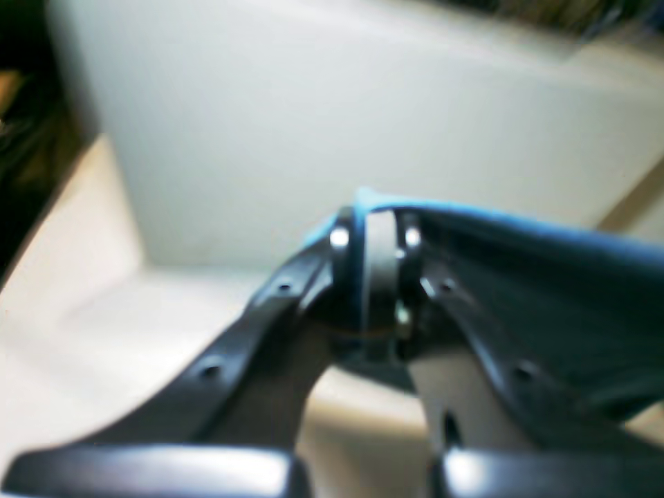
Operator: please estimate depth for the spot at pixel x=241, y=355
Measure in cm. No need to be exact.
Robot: 7 cm.
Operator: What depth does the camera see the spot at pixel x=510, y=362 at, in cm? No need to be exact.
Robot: 6 cm.
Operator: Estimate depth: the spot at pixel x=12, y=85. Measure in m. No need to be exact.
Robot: 0.45 m.
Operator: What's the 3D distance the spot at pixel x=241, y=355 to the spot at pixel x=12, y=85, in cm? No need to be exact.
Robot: 55 cm.
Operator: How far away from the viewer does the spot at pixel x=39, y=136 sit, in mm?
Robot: 482 mm.
